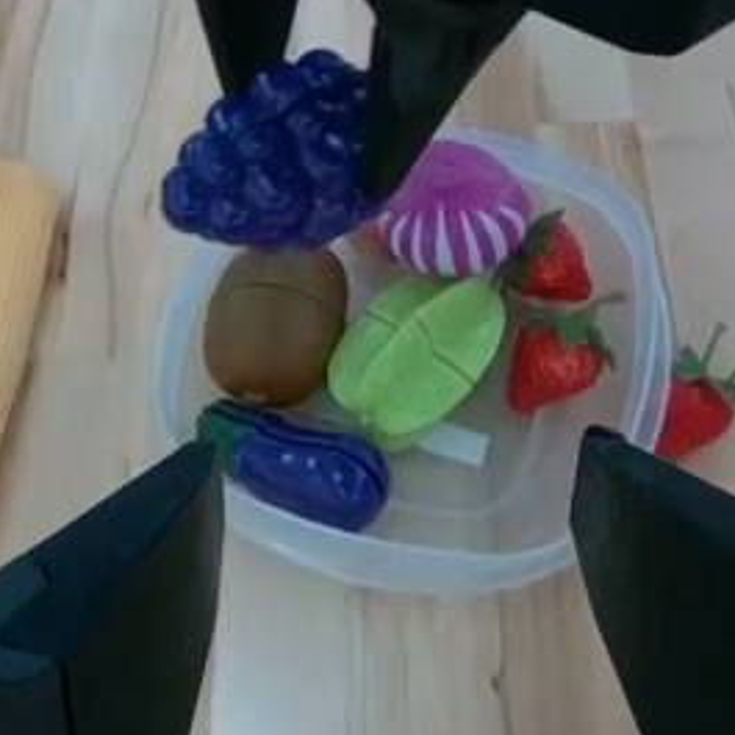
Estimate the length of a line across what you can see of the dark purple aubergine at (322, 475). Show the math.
Actual size ~ 6.4 cm
Endpoints: (214, 445), (387, 494)
Size in pixels = sqrt((387 - 214)**2 + (494 - 445)**2) = 180 px
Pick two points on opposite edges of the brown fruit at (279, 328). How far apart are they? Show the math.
Actual size ~ 4.8 cm
Endpoints: (206, 328), (342, 328)
Size in pixels = 342 - 206 = 136 px
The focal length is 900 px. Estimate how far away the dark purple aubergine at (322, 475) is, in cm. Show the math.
Depth = focal length * actual size / size in pixels = 900 * 6.4 / 180 = 32.0 cm
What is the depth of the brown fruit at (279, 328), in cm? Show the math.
Depth = focal length * actual size / size in pixels = 900 * 4.8 / 136 = 31.8 cm
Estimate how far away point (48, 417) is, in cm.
36.0
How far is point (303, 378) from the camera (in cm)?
31.5
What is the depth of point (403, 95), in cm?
19.8
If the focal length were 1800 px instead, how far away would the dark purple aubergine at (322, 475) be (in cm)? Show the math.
Depth = focal length * actual size / size in pixels = 1800 * 6.4 / 180 = 64.0 cm
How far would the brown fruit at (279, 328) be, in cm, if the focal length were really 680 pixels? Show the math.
Depth = focal length * actual size / size in pixels = 680 * 4.8 / 136 = 24.0 cm
